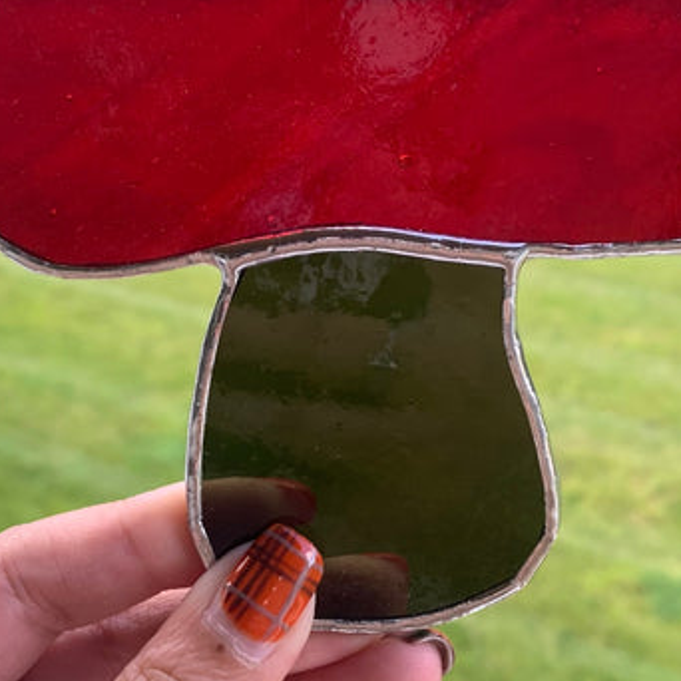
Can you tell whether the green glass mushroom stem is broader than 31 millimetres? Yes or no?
yes
